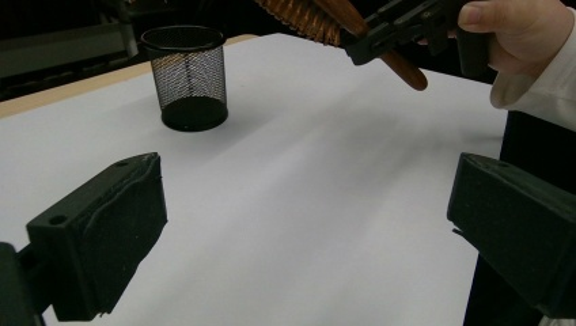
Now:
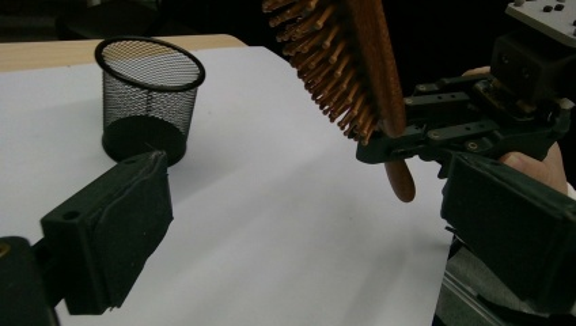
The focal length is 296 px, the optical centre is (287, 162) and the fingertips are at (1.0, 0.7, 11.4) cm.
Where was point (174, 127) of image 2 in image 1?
[214, 99]
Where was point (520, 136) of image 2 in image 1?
out of view
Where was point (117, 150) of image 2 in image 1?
[174, 121]
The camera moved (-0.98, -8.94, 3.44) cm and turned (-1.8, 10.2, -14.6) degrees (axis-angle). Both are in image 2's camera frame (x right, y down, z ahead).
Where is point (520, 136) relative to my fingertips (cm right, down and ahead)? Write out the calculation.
Match in image 1: out of view, so can't triangulate
Depth by eye ≈ 18.5 cm
Right of the camera ≈ 14.8 cm
Down from the camera ≈ -1.7 cm
From the fingertips = (right, down, depth) − fingertips = (14.8, -1.7, 18.5) − (1.0, 0.7, 11.4) = (13.8, -2.4, 7.1) cm
Between the fingers? no
